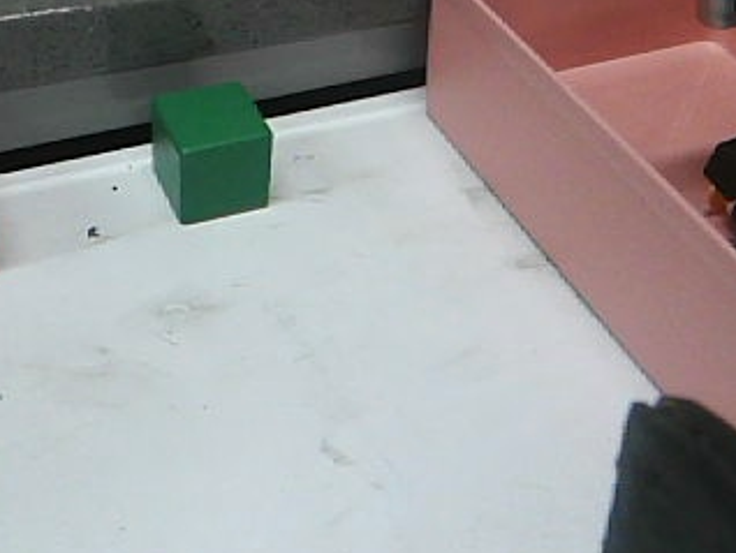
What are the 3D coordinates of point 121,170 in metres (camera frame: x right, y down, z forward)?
(-0.131, -0.056, 0.595)

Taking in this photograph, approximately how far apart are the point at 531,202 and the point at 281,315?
141mm

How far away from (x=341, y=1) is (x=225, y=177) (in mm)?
120

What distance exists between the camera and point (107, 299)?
53.0 centimetres

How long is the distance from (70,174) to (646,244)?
294mm

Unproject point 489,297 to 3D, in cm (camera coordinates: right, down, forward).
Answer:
(5.9, 1.0, 55.8)

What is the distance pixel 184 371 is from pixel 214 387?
16 mm

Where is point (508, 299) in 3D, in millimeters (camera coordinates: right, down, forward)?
(68, 11, 558)

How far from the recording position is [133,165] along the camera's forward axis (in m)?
0.600

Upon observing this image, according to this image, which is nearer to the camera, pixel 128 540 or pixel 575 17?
pixel 128 540

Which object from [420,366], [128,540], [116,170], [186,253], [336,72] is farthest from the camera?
[336,72]

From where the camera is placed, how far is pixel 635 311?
0.520 meters

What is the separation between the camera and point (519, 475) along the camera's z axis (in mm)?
485

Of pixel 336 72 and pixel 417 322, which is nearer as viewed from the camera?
pixel 417 322

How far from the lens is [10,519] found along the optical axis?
1.453 feet

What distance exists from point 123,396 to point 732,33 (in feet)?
1.527

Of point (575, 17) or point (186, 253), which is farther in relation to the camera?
point (575, 17)

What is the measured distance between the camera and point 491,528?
465 millimetres

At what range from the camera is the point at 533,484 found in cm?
48.3

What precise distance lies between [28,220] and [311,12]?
18.3 cm

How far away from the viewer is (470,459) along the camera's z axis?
0.488 metres

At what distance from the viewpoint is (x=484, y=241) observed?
586 millimetres

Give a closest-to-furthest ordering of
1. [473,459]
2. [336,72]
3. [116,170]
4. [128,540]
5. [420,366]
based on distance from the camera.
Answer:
[128,540] → [473,459] → [420,366] → [116,170] → [336,72]
